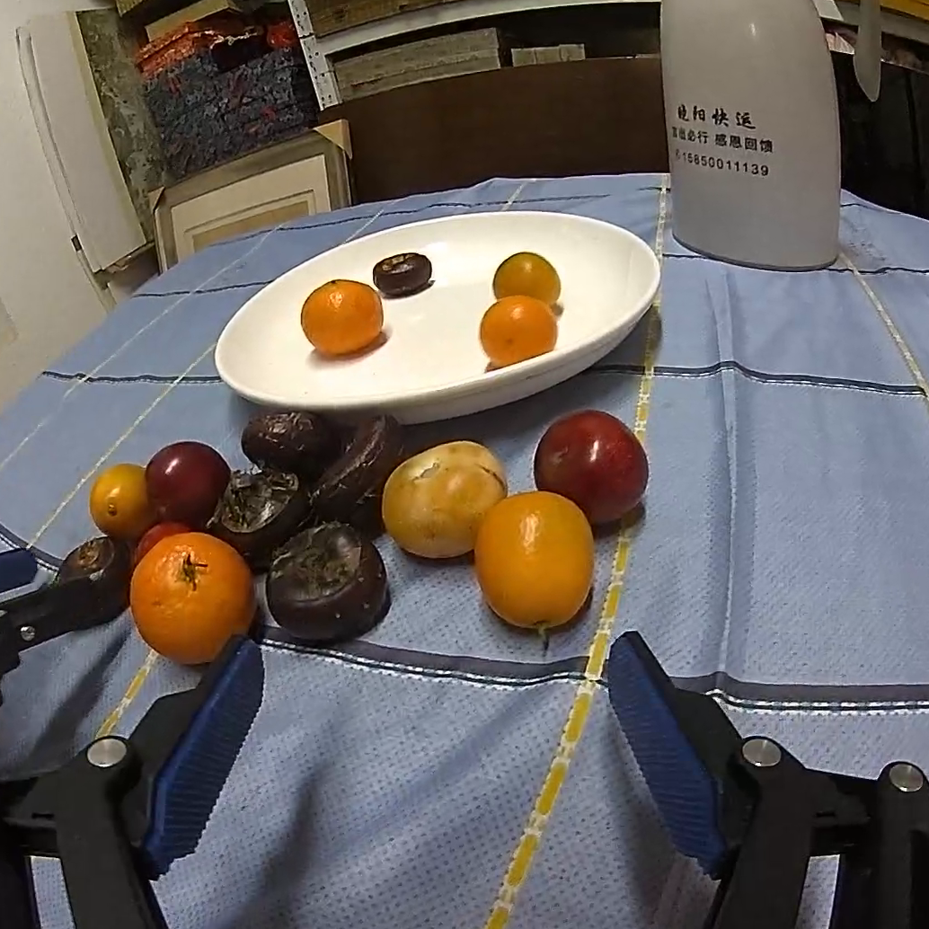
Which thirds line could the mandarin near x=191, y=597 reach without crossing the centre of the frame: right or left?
left
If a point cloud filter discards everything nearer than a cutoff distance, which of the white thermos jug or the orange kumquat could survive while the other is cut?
the white thermos jug
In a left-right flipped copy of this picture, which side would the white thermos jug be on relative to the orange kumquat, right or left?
left
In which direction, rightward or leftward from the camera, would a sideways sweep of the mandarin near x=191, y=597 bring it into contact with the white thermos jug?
rightward
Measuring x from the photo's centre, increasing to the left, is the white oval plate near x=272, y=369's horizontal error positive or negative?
positive
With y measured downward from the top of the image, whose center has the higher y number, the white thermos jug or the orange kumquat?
the orange kumquat
